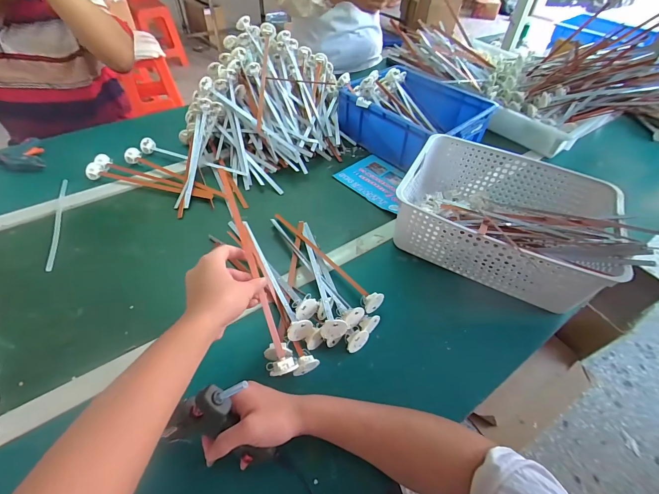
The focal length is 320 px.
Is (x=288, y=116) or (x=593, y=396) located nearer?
(x=288, y=116)

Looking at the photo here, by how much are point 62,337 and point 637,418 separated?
201.1cm

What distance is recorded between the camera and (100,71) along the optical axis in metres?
0.984

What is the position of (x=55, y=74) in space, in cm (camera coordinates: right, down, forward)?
(-79.5, -50.1, 92.2)

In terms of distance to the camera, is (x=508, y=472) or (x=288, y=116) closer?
(x=508, y=472)

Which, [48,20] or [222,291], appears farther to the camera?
[48,20]

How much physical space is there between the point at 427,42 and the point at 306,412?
45.31 inches

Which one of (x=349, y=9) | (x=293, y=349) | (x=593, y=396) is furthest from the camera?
(x=593, y=396)

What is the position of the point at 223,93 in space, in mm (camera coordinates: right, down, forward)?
(-266, -385, 799)

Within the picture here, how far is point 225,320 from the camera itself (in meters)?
0.344

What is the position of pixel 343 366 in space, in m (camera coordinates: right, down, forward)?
(0.021, 0.178, 0.474)

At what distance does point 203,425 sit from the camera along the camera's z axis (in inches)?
13.74

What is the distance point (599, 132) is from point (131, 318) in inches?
54.58

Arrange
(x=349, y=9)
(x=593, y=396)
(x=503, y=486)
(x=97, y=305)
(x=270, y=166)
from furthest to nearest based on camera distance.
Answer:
(x=593, y=396), (x=349, y=9), (x=270, y=166), (x=97, y=305), (x=503, y=486)

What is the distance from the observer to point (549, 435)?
1181 millimetres

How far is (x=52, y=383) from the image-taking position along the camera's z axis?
444 mm

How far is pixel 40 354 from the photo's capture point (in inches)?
18.59

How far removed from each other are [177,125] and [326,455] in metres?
1.028

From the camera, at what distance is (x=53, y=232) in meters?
0.624

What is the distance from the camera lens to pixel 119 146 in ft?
2.864

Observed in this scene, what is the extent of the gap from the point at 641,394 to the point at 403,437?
68.73 inches

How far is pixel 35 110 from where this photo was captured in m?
0.970

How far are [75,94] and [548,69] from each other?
55.95 inches
